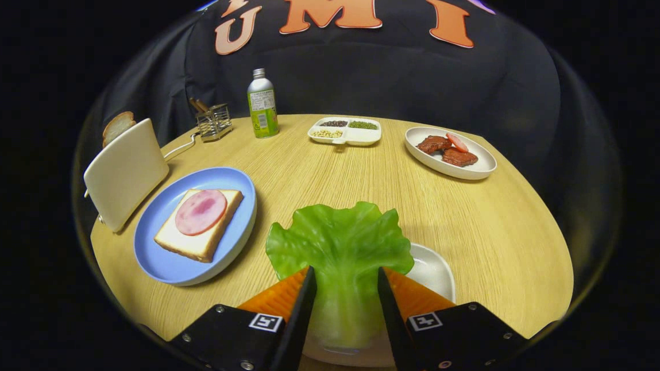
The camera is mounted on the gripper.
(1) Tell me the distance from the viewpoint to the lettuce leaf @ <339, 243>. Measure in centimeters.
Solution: 15.8 cm.
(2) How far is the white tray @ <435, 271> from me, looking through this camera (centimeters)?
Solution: 14.2 cm.
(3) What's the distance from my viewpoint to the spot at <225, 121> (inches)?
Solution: 19.3 in.
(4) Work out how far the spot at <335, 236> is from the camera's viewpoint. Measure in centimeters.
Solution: 16.5 cm.
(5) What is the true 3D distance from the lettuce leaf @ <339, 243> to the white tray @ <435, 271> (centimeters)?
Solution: 10.0 cm.
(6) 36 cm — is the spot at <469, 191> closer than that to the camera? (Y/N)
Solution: Y.
